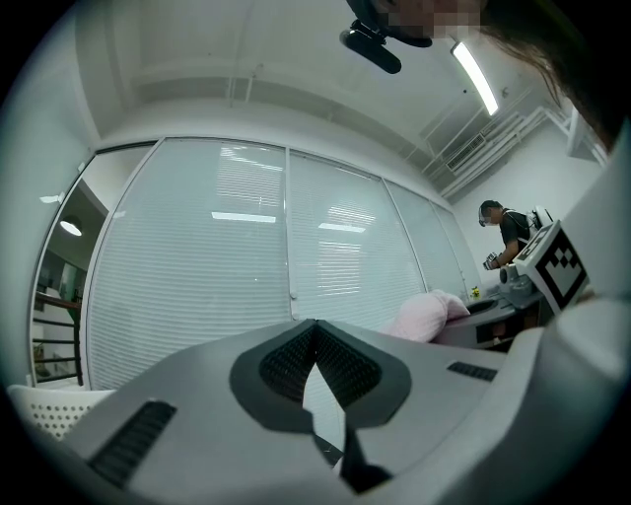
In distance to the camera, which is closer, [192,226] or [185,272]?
[185,272]

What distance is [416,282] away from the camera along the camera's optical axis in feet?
3.50

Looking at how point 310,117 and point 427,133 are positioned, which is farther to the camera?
point 427,133

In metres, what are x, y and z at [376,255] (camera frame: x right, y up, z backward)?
(0.421, -0.034, -0.996)

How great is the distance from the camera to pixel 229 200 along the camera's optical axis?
750mm

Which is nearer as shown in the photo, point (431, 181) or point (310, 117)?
point (310, 117)

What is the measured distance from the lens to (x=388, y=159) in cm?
201.7

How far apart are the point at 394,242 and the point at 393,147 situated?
2240mm

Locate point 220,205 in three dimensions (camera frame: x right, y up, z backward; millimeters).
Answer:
(-524, 250, -718)

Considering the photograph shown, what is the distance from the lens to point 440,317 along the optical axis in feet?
0.35

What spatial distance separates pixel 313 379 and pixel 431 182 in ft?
12.91

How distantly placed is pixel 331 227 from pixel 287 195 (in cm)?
34.9

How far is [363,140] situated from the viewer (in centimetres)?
195.0

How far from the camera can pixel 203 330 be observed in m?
0.48

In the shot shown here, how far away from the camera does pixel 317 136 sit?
4.781 ft

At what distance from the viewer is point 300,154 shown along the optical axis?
1171 millimetres

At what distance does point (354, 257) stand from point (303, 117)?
6.484 ft

